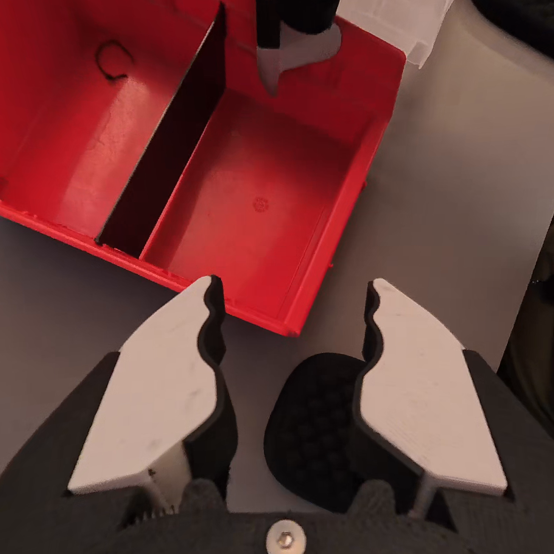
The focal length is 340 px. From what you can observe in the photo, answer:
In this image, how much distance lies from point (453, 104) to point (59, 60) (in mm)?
373

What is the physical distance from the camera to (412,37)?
0.31 m

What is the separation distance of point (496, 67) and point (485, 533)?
0.46 meters

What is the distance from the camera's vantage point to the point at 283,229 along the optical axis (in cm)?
32.4

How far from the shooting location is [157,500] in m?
0.06

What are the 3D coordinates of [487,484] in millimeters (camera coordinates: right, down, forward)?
(38, 37, 56)

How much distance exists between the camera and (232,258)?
0.32 metres

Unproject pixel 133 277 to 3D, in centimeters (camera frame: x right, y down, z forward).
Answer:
(-12.4, 0.3, 30.9)

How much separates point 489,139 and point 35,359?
47.6 cm

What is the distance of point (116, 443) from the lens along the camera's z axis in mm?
67

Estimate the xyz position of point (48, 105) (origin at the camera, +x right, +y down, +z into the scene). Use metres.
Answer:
(-0.199, -0.147, 0.327)

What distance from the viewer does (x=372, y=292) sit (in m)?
0.11

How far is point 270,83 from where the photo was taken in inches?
10.86

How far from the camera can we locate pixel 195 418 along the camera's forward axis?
0.07 m

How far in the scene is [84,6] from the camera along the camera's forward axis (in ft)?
1.06
